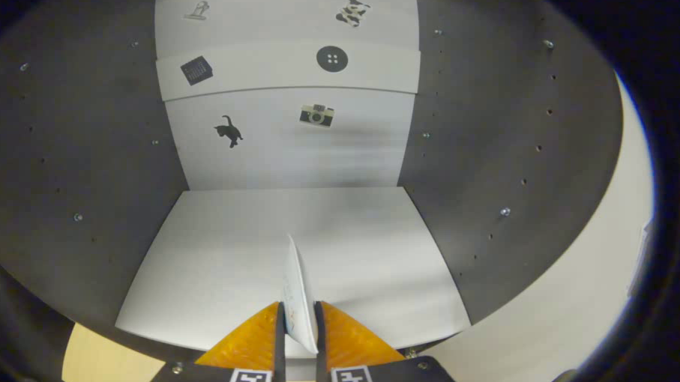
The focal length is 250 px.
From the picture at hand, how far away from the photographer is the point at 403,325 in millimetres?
180

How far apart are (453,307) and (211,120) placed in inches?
15.20

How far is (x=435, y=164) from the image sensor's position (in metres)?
0.28

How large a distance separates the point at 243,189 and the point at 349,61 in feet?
0.84

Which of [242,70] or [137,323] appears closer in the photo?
[137,323]

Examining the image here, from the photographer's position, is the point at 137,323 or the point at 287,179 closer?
the point at 137,323

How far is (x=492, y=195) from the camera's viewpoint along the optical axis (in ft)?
0.59

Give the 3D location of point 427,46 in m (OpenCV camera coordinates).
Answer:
(0.124, -0.218, 0.253)

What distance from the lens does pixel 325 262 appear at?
0.24 metres

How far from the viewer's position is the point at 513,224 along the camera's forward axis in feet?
0.49

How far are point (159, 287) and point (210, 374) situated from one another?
18.6 centimetres

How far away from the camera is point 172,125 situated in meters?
0.28

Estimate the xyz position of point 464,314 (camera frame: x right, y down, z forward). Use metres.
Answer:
(0.128, 0.132, 0.188)

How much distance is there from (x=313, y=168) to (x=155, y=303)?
292 millimetres

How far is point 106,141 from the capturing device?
0.498 ft

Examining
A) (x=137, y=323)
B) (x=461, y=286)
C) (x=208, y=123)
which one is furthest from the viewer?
(x=208, y=123)

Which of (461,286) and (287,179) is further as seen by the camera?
(287,179)

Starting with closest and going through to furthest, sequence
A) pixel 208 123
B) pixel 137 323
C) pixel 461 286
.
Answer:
1. pixel 137 323
2. pixel 461 286
3. pixel 208 123

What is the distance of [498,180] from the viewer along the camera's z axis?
0.558 feet

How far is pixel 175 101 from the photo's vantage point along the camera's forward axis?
261 millimetres

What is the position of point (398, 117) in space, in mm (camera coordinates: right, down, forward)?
(88, -122, 339)

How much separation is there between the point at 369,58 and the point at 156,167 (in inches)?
12.80

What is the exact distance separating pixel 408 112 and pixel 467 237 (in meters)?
0.22
